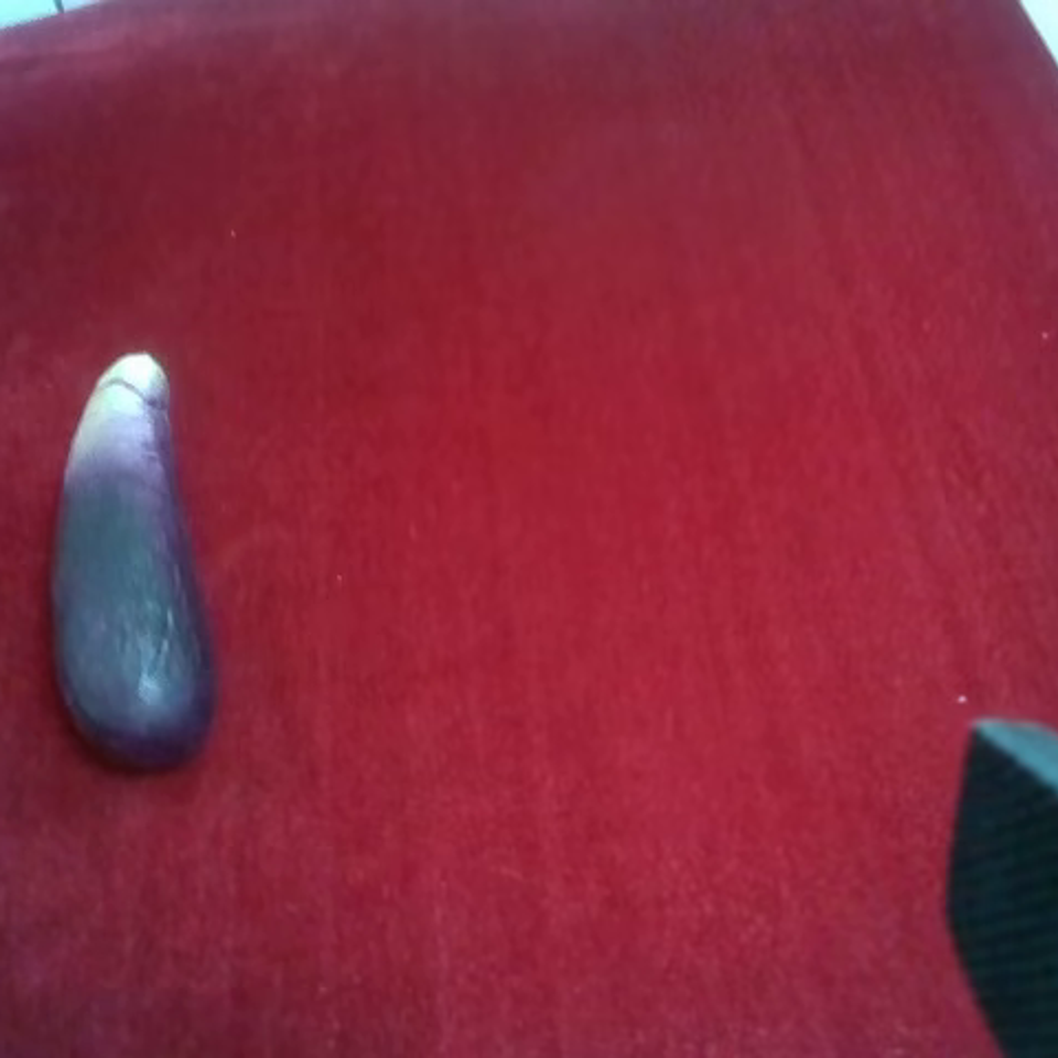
The camera sees the eggplant at a depth of 0.369 m.
The width of the eggplant is 0.038 m.
